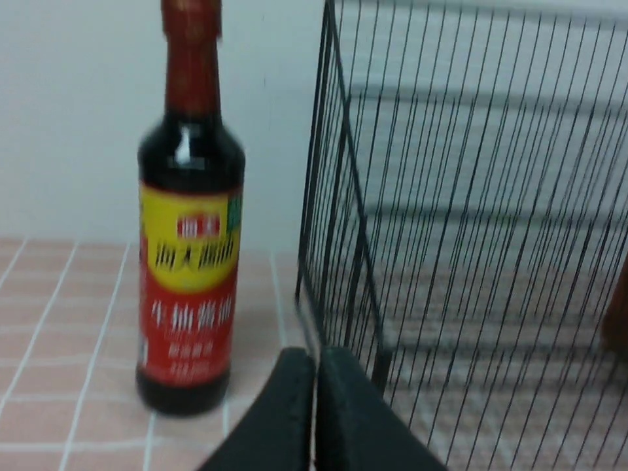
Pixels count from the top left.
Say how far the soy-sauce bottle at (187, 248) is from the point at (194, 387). 10.5cm
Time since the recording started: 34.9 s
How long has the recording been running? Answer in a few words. 34.9 seconds
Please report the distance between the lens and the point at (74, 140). 55.4cm
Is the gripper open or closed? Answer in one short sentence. The gripper looks closed.
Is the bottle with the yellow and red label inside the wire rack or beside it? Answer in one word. Beside
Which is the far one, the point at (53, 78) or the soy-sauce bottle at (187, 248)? the point at (53, 78)
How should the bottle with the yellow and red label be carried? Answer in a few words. Upright, with a firm, gentle grip
